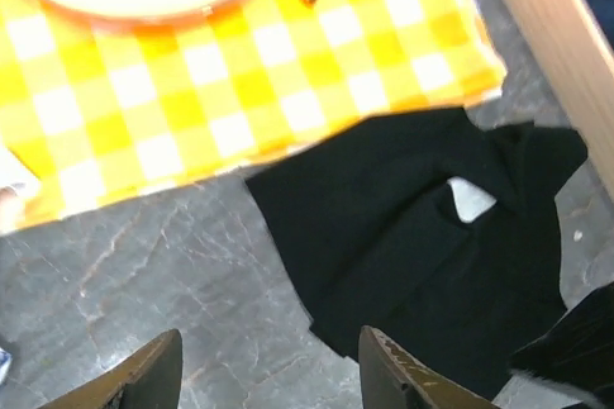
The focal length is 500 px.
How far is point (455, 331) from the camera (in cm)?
34.0
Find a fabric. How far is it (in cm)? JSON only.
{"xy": [118, 113], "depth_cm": 31.8}
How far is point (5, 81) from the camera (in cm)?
31.2
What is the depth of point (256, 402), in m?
0.320
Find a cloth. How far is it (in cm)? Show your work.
Pixel: (376, 248)
Edges: (263, 214), (558, 269)
Span in the image = √((558 - 263)² + (269 - 214)²) = 300 px
Real span ≈ 21.7 cm
Distance from the camera = focal length · real span / span in the image = 500 · 21.7 / 300 = 36.2 cm
